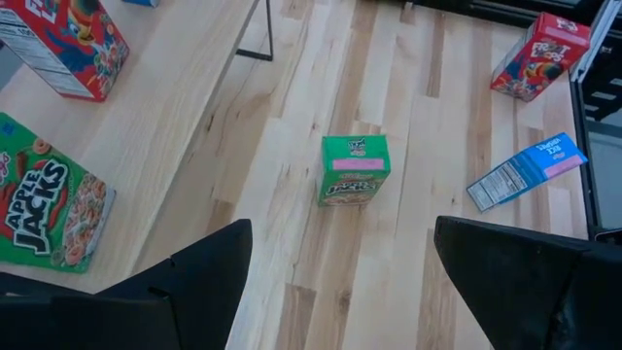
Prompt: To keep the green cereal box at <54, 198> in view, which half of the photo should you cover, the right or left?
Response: Right.

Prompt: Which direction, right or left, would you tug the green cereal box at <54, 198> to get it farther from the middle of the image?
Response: Left.

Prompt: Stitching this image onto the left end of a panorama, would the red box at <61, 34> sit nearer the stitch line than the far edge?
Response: No.

